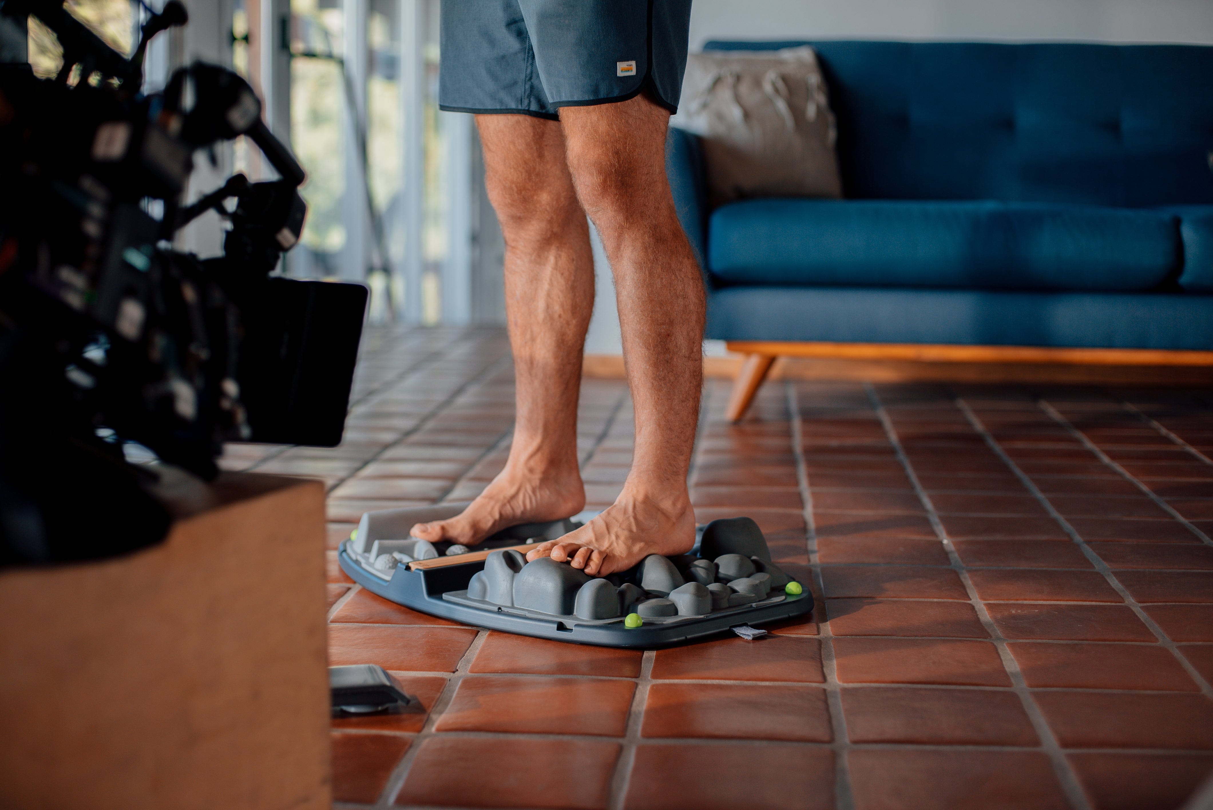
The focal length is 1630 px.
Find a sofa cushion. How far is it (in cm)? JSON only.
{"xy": [944, 246], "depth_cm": 308.7}
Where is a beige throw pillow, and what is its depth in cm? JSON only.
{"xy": [762, 124], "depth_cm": 342.8}
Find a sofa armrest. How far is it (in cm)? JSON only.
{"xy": [689, 188], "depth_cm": 309.8}
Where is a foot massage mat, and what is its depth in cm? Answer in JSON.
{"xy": [568, 591], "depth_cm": 200.7}
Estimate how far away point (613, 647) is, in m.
1.974
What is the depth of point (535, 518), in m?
2.256
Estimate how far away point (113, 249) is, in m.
1.465
